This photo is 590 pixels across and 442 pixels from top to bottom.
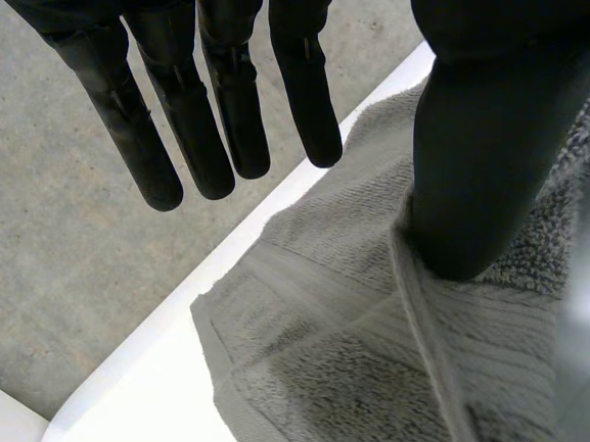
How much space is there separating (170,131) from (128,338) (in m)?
0.309

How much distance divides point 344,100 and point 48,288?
526mm

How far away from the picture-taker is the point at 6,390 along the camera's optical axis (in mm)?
544

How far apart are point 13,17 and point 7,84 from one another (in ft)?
0.274

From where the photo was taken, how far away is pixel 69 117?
1.779 feet

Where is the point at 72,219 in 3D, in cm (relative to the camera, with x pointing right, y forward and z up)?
(-30.9, 55.4, 0.1)

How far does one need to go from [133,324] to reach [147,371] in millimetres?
195

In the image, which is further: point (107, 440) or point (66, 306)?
point (66, 306)

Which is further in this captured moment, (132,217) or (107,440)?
(132,217)

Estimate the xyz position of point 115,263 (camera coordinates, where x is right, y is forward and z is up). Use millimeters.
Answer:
(-260, 576, -62)

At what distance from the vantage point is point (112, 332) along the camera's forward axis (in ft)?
1.912

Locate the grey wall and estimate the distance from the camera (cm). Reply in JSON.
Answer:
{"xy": [49, 240], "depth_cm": 54.8}

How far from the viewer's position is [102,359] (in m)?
0.580

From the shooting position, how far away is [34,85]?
527 millimetres

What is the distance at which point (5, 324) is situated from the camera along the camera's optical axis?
54.0 cm

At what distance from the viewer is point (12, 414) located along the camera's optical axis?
0.509m

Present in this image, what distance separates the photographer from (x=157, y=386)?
0.366 m

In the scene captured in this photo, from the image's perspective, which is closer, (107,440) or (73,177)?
(107,440)
